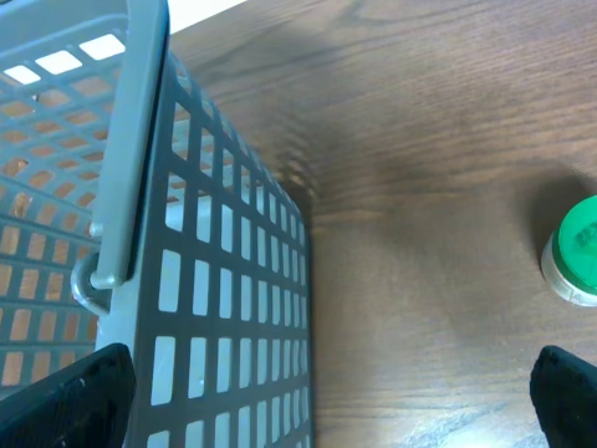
How far is the spot at (425, 244) from the basket @ (220, 312)? [metres] Answer in a sentence.
Answer:
I'd say 0.224 m.
Depth-wise, the basket @ (220, 312) or the spot at (148, 81): which comes first? Answer in a sentence.
Answer:
The spot at (148, 81) is closer.
how far away is the spot at (565, 60) from the camera in this shot
[metres] Answer in a sentence.
Answer:
It's roughly 0.360 m from the lens.
I need to know if the spot at (425, 244) is closer than 0.15 m to the camera.
Answer:
no
